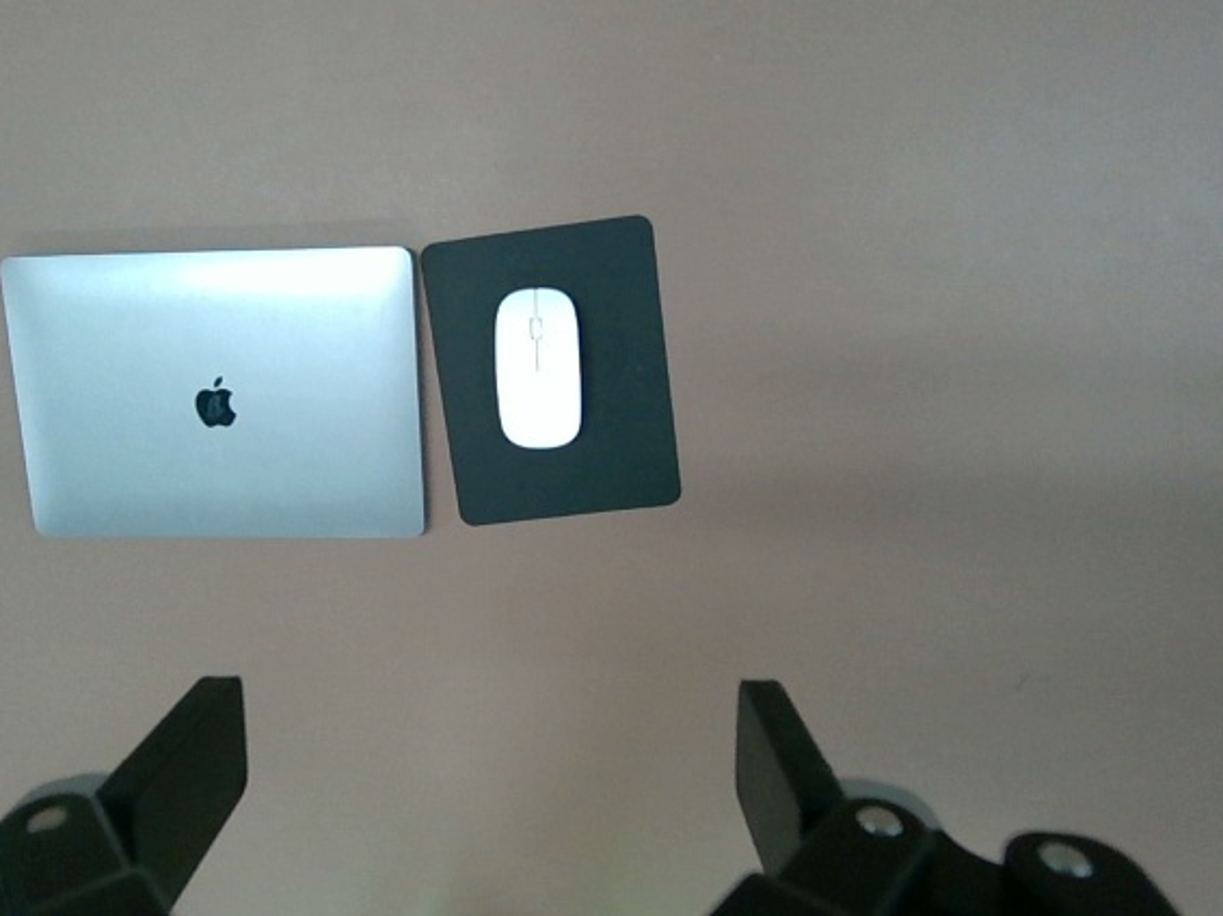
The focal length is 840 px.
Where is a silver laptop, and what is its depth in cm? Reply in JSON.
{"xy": [212, 396], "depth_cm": 61.1}
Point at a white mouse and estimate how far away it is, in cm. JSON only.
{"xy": [539, 322], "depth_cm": 57.6}
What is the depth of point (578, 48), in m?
0.565
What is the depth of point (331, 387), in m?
0.604
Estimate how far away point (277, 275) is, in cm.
59.3
